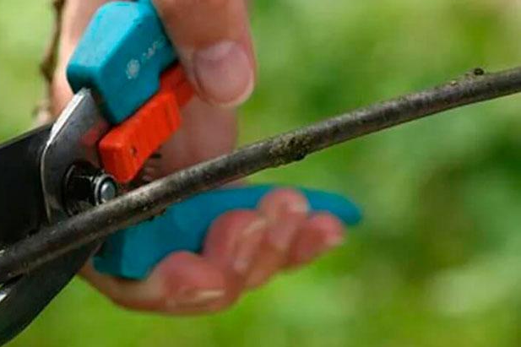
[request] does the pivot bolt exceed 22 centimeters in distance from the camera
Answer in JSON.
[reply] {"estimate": true}
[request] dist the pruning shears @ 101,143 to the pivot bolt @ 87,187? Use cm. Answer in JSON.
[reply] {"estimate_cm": 2.1}
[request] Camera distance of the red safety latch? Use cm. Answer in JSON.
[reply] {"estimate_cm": 57.6}
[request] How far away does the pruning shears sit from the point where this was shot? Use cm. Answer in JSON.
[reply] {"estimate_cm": 56.3}
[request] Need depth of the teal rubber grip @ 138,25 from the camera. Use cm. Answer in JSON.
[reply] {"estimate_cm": 57.4}
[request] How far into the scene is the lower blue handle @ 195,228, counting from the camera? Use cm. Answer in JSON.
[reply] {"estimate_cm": 65.1}
